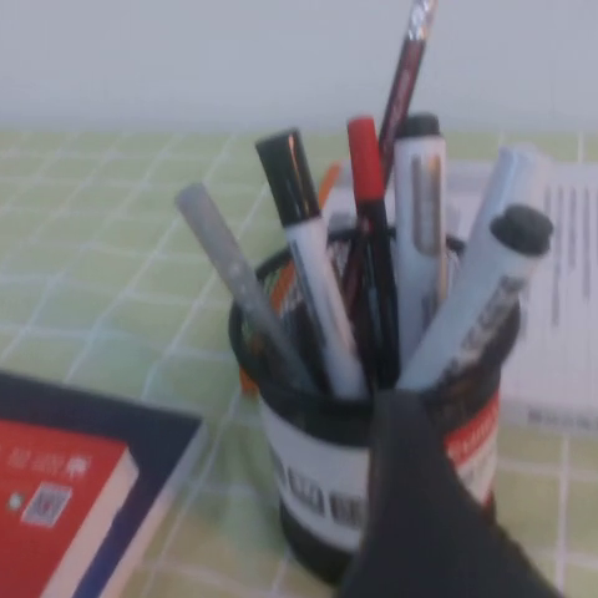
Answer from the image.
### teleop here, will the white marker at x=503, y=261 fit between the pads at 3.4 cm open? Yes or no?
yes

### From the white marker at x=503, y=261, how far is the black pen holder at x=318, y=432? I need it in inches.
Roughly 3.1 in.

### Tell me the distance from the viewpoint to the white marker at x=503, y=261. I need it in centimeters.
Roughly 19.3 cm.

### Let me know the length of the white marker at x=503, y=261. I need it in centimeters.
I'd say 6.1 cm.

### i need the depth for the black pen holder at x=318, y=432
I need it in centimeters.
About 23.4 cm from the camera.

